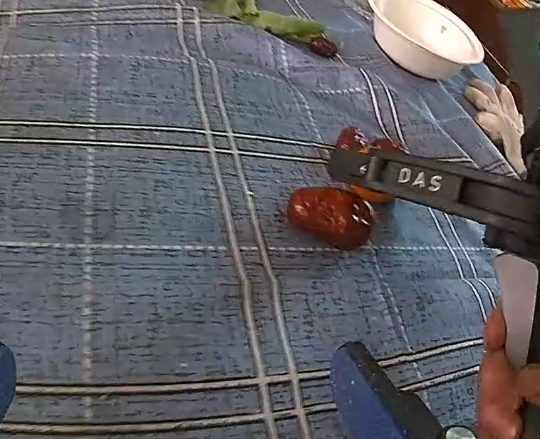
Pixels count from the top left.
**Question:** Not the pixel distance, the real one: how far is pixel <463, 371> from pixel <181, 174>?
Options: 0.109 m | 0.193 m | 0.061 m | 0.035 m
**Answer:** 0.193 m

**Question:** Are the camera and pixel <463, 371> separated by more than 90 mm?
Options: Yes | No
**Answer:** Yes

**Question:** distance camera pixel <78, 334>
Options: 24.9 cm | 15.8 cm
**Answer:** 15.8 cm

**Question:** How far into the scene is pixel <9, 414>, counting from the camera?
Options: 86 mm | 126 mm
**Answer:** 126 mm

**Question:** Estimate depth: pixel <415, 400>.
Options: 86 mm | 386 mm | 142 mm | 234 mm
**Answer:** 86 mm

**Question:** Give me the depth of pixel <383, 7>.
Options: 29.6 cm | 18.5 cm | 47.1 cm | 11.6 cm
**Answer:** 47.1 cm

